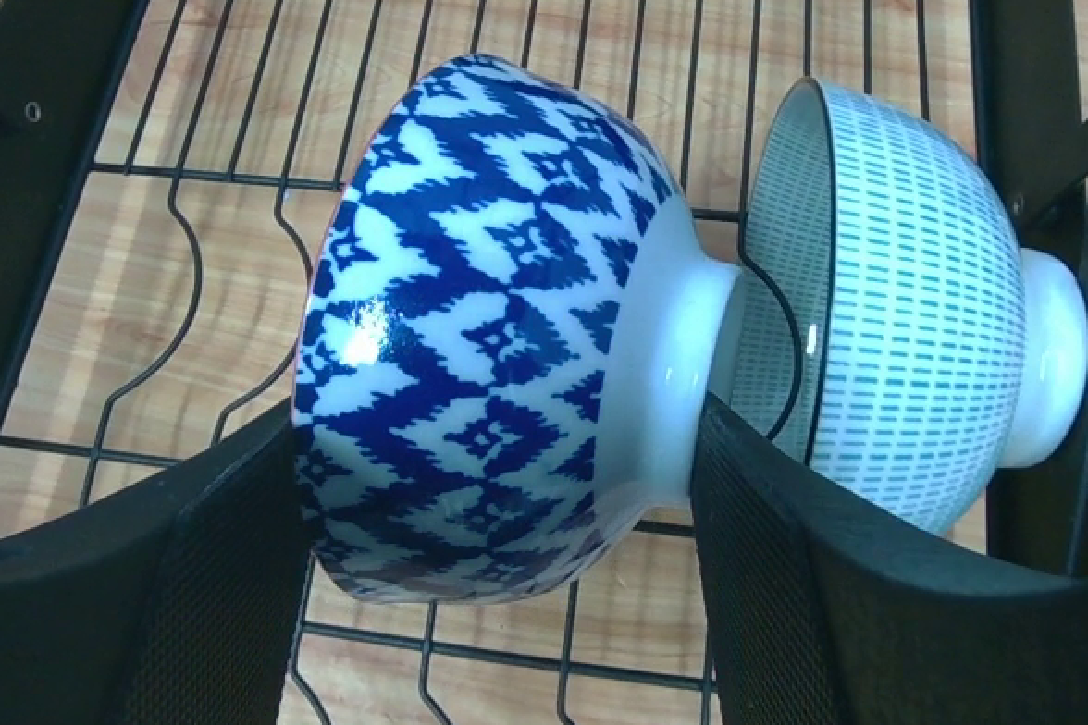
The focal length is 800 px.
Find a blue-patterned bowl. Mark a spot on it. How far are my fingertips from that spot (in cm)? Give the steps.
Where the fingertips would meet: at (508, 409), depth ≈ 14.9 cm
Blue-patterned bowl: at (522, 304), depth ≈ 11.2 cm
Ahead = object depth − fingertip depth = 11.2 − 14.9 = -3.7 cm
Right of the fingertips ≈ 0.3 cm
Down from the fingertips ≈ -2.0 cm
Total distance = √(ahead² + right² + down²) = √((-3.7)² + 0.3² + (-2.0)²) = 4.2 cm
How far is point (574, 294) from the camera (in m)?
0.115
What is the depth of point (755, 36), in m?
0.268
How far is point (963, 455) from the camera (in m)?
0.137
